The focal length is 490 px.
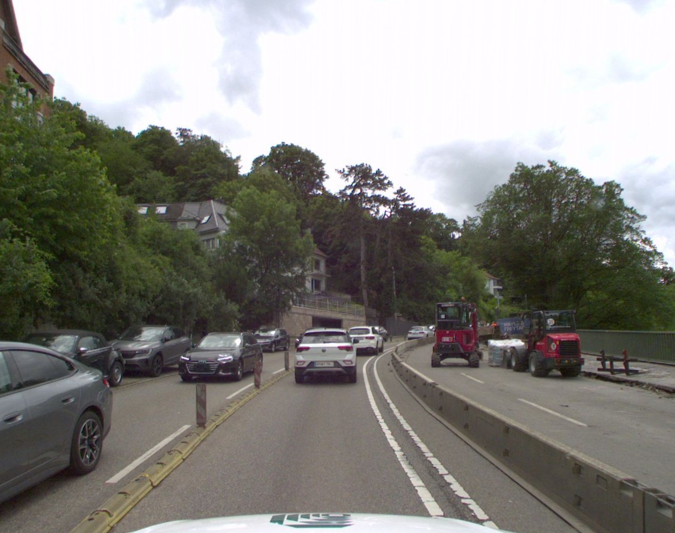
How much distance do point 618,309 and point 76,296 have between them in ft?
113

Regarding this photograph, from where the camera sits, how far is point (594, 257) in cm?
4010

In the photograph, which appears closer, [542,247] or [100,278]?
[100,278]

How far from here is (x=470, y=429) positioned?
6607 millimetres

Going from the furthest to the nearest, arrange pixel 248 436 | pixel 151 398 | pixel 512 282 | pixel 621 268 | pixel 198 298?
pixel 512 282 → pixel 621 268 → pixel 198 298 → pixel 151 398 → pixel 248 436

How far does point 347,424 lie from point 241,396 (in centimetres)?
362

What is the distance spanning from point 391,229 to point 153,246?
40.7m

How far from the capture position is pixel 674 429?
24.6 ft

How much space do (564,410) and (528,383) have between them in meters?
4.27

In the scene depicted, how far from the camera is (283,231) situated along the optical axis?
127ft

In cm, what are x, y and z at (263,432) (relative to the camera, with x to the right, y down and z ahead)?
(-114, 247, 717)

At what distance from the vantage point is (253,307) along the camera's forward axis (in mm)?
38175

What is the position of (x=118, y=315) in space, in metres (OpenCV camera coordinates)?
(-8.87, 1.93, 19.25)

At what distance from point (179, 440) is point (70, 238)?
10900 millimetres

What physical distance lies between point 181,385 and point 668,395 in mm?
11836

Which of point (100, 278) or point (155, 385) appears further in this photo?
point (100, 278)

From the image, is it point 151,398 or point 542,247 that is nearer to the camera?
point 151,398

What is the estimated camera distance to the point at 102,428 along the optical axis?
17.6 feet

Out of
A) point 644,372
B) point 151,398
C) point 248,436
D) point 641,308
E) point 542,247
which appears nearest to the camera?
point 248,436

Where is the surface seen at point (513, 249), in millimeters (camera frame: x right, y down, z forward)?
(13359, -1150, 39421)

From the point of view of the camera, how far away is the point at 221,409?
852 centimetres

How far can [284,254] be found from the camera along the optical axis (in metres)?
39.1

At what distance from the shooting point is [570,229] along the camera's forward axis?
131 feet
